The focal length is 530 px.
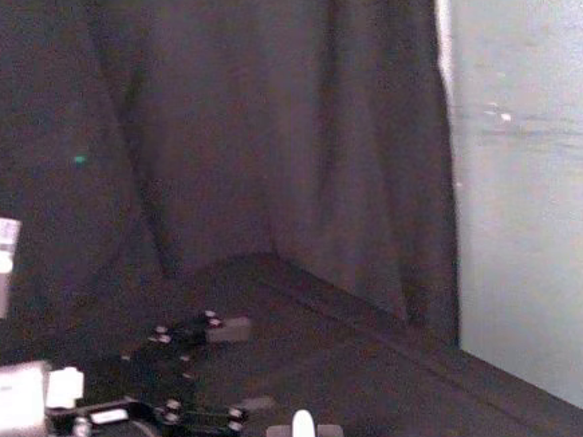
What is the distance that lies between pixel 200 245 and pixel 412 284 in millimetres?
372

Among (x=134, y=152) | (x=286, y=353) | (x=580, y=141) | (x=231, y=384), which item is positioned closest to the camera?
(x=231, y=384)

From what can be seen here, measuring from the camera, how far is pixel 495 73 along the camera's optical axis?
2.544ft

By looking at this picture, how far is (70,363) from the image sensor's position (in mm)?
653

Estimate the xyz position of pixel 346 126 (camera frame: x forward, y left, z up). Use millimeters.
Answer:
(848, -86, 145)

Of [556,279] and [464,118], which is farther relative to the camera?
[464,118]

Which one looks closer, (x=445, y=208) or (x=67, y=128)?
(x=67, y=128)

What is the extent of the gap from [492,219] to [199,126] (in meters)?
0.48

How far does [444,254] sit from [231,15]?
0.50m

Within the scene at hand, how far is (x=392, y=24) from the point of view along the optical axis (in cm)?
80.2

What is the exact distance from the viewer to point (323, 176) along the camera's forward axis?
0.87m

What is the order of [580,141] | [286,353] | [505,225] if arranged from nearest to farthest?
[286,353] → [580,141] → [505,225]

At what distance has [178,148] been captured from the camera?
0.80 m

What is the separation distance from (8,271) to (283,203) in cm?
63.3

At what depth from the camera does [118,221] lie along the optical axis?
78.4cm

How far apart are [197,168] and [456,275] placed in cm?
47.0

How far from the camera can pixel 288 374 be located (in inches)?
21.88

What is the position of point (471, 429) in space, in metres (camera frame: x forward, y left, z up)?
(0.445, -0.153, -0.180)

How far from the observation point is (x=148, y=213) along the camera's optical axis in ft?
2.64

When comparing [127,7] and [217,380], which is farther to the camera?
[127,7]

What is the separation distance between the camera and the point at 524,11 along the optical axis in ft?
2.34

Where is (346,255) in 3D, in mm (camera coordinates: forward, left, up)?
(917, -94, -64)

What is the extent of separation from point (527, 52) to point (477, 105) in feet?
0.35
